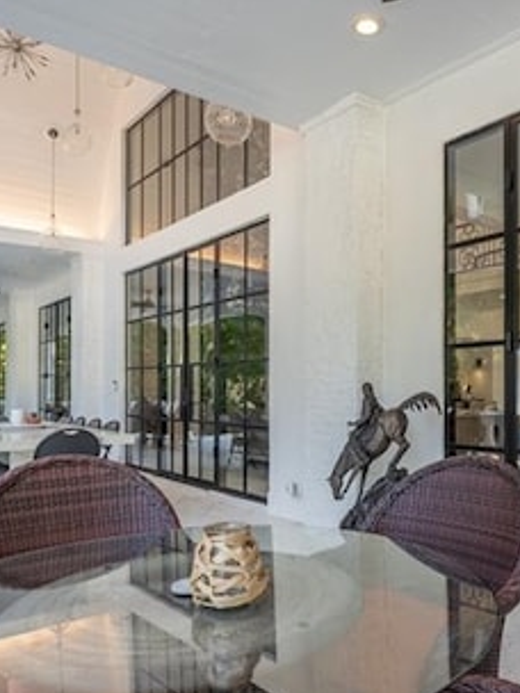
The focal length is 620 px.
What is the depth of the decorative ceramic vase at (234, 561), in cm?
143.2
